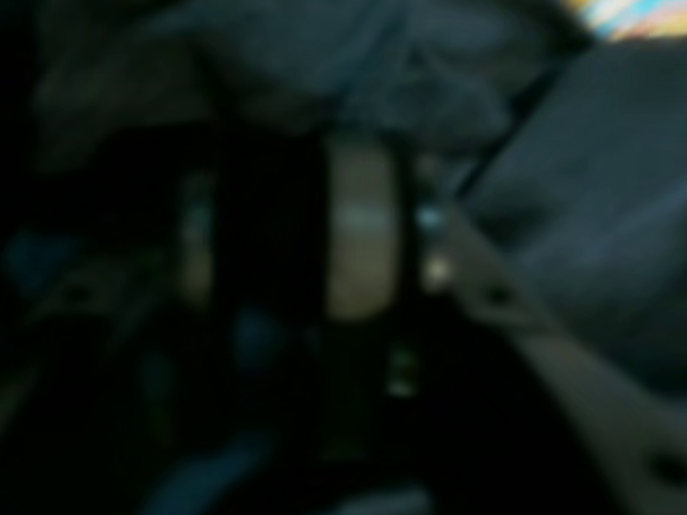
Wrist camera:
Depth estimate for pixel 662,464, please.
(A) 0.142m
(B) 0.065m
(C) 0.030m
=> (B)
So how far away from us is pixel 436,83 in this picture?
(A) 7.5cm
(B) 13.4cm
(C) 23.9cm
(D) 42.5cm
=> (B)
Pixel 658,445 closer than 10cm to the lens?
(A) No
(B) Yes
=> (B)
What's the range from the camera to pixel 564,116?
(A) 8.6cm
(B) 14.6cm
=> (B)
